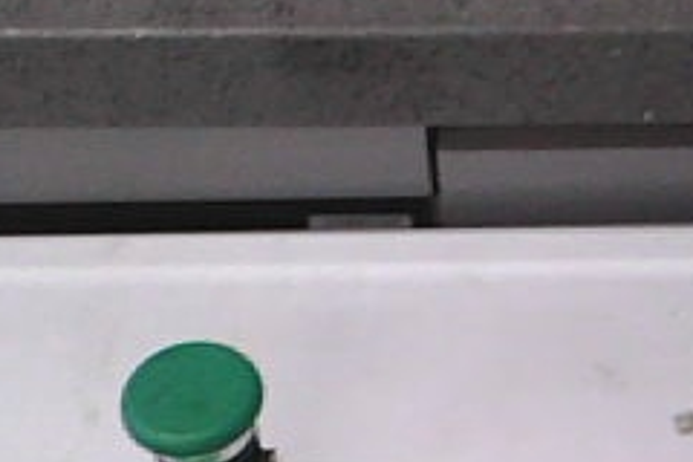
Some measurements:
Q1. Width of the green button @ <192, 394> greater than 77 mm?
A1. No

